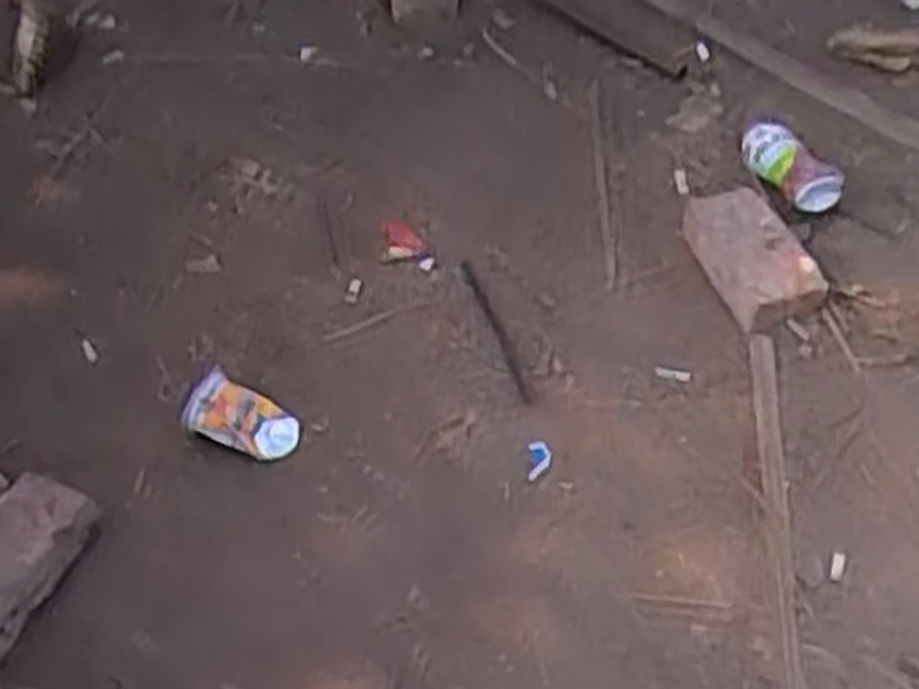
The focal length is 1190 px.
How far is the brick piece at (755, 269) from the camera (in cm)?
116.8
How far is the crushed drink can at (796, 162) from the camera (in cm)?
122.5
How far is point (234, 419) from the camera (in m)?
1.041
